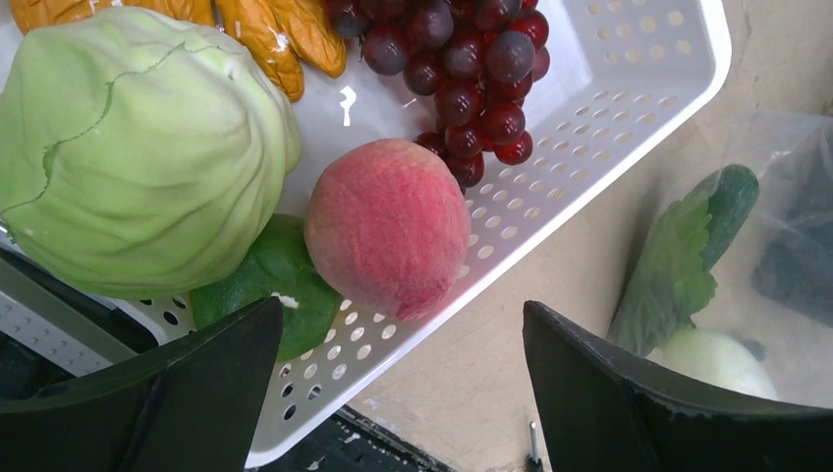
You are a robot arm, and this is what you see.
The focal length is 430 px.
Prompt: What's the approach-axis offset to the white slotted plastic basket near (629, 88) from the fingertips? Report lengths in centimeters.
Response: 13.8cm

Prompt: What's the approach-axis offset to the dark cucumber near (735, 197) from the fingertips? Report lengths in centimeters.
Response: 10.2cm

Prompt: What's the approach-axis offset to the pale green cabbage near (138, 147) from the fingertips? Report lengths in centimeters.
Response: 1.2cm

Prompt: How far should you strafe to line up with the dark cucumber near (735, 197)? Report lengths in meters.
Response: 0.192m right

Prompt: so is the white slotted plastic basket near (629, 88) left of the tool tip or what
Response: Nope

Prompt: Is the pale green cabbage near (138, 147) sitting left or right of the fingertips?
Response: Left

